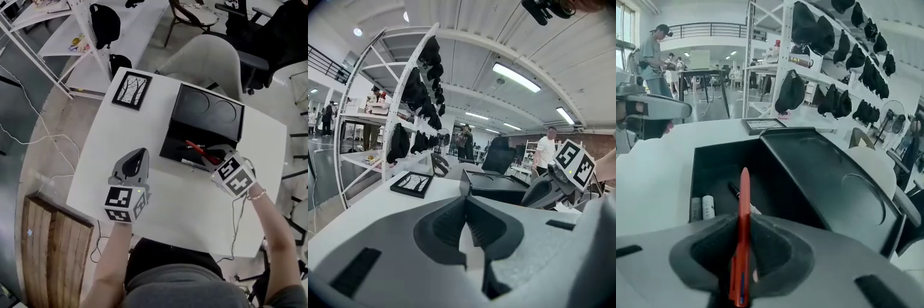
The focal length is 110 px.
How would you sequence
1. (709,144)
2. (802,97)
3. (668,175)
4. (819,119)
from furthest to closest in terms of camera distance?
(819,119), (802,97), (709,144), (668,175)

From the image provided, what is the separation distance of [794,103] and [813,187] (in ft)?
1.933

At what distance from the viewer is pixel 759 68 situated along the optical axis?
823mm

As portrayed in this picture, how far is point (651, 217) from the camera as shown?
93mm

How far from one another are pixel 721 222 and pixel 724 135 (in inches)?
11.13

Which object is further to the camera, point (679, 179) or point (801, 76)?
point (801, 76)

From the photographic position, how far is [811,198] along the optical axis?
118 mm

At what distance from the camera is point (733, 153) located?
20.0 cm

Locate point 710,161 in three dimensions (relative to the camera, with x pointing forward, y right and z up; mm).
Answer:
(186, -110, -14)

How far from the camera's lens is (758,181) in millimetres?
203

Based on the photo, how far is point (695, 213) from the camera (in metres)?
0.110

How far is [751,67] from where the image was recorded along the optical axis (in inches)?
32.94

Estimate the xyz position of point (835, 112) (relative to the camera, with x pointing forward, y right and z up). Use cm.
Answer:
(86.0, 54.7, 33.6)

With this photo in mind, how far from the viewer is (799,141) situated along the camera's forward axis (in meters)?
0.213

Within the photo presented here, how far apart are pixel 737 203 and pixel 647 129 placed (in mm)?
226

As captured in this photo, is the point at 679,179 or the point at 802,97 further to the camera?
the point at 802,97

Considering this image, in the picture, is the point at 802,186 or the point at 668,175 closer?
the point at 802,186

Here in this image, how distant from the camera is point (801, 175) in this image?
0.471 ft

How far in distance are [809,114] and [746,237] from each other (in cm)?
102.4

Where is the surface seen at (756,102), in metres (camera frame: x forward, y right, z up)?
(1.122, -0.128, 0.544)

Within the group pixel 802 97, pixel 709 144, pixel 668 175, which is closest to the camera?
pixel 668 175

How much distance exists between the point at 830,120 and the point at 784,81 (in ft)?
2.146
